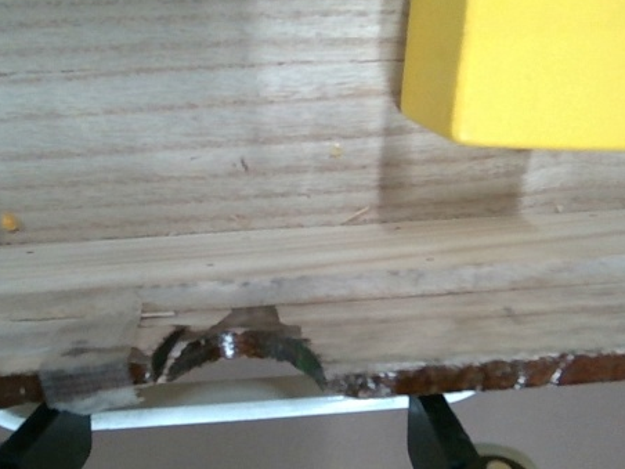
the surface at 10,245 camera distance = 17.8 cm
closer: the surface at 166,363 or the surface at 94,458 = the surface at 166,363
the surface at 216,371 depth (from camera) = 17.3 cm
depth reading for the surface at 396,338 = 12.1 cm
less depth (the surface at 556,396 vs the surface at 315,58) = the surface at 315,58
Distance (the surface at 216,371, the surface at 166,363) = 6.1 cm
